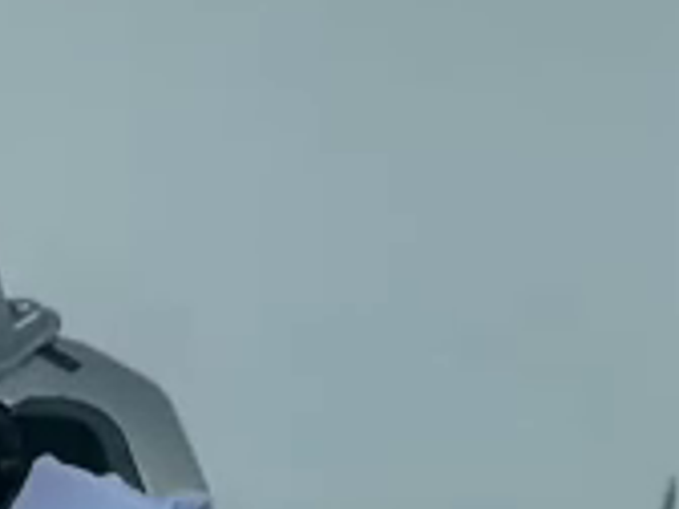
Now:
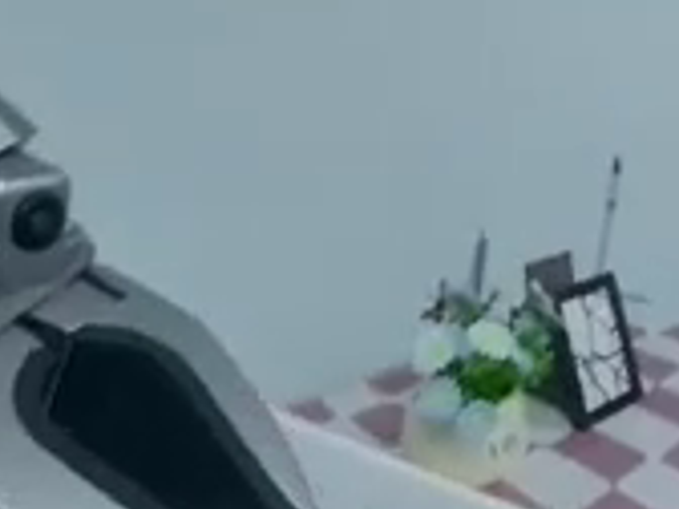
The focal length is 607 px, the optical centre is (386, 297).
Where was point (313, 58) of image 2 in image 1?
[500, 305]
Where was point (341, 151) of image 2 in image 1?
[525, 398]
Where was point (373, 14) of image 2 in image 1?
[561, 258]
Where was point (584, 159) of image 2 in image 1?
out of view
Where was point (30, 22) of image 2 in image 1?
[228, 267]
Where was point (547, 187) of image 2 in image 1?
out of view
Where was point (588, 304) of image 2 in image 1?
out of view
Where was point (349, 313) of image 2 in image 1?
out of view
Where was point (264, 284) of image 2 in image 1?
out of view
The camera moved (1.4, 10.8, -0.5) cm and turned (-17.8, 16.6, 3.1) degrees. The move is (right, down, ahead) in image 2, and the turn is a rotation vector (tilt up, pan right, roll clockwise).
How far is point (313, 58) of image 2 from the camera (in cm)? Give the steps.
In image 1: (500, 305)
Lens distortion: too large to triangulate
Depth ~ 105.6 cm
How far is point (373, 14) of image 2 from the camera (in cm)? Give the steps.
In image 1: (561, 258)
Lens distortion: too large to triangulate
Depth ~ 110.6 cm
